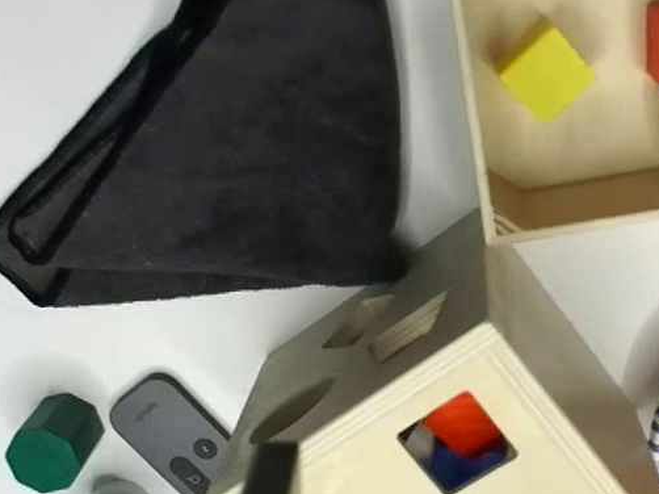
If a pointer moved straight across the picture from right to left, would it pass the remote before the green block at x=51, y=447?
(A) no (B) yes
(B) yes

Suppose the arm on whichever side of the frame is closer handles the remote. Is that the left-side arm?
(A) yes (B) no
(A) yes

